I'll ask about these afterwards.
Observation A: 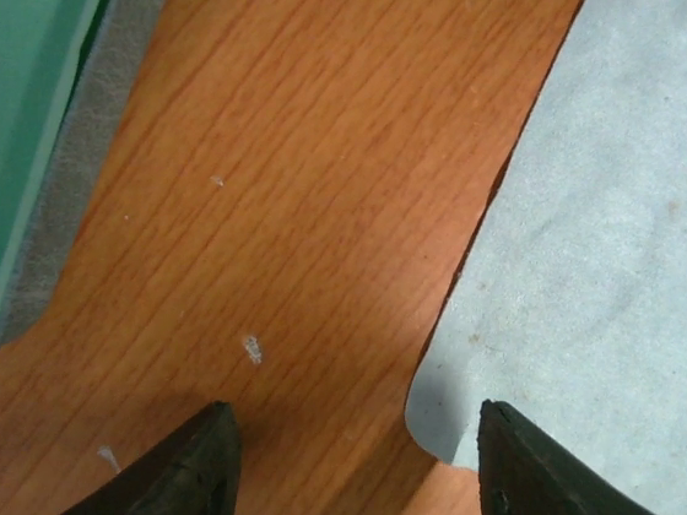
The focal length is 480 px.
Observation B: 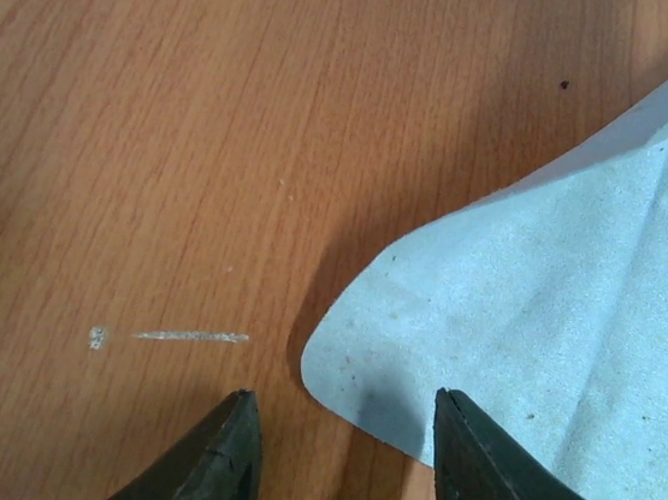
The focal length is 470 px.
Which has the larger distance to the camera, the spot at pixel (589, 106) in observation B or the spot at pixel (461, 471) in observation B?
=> It's the spot at pixel (589, 106) in observation B.
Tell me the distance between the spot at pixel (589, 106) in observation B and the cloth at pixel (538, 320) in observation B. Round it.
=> I'd say 6 cm.
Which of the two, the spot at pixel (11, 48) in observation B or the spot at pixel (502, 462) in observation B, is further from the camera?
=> The spot at pixel (11, 48) in observation B sits farther back.
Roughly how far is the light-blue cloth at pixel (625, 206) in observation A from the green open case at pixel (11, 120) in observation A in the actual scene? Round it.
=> ~12 cm
